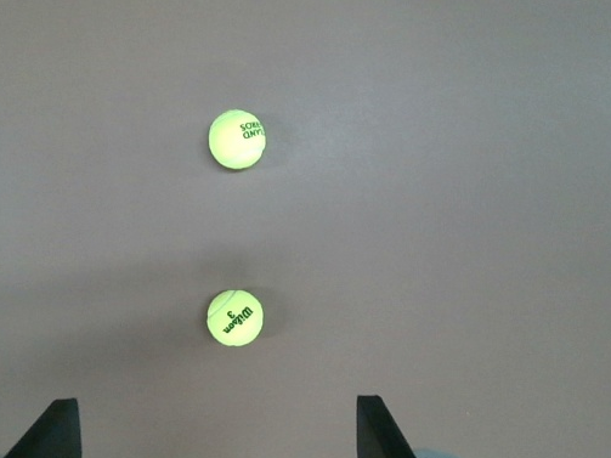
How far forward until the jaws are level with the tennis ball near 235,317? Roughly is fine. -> 15 inches
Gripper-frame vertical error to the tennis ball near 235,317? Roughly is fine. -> 3 inches down
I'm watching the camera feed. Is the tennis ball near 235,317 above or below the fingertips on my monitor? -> above
